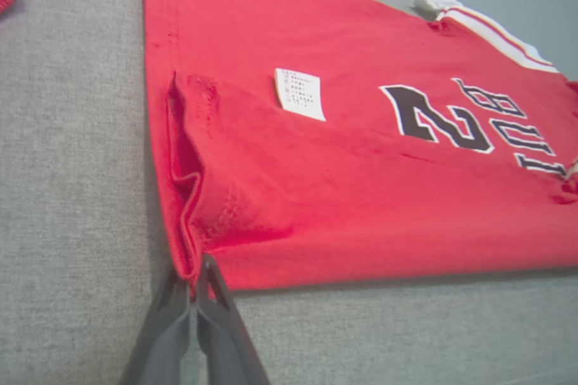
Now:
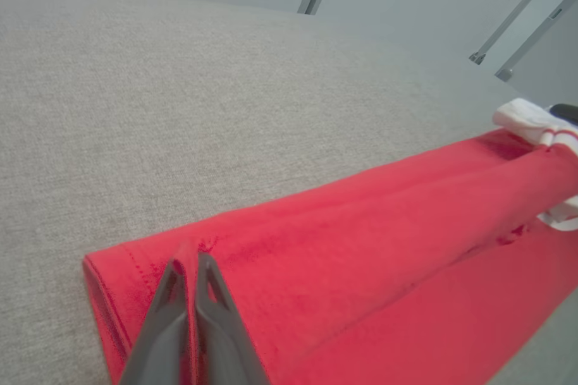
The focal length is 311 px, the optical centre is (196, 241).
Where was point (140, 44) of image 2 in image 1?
out of view
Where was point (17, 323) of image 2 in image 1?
[90, 80]
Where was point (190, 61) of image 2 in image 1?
out of view
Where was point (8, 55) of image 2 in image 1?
out of view
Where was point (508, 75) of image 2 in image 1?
out of view
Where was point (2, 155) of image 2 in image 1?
out of view
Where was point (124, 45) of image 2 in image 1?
out of view
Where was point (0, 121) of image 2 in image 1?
out of view
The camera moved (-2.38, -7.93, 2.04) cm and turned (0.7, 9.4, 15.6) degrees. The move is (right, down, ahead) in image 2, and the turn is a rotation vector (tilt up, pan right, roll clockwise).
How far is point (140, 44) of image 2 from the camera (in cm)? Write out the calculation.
Same point in image 1: out of view, so can't triangulate
Depth by eye ≈ 22.5 cm
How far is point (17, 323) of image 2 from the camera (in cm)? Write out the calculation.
Same point in image 1: (90, 80)
Lens distortion: small
With the camera's turn undone = (90, 80) rotated by (-0.7, -9.4, -15.6) degrees = (-13, 116)
Disparity in y = 116 - 323 = -207 px
Pixels from centre = 116 - 241 = -125 px
Depth = (focal length * move down - pixels from centre * move ahead) / disparity = (311 * (-7.93) - (-125) * 2.04) / (-207) = (-2466.23 - (-255)) / (-207) = -2211.23 / (-207) = 10.7 cm
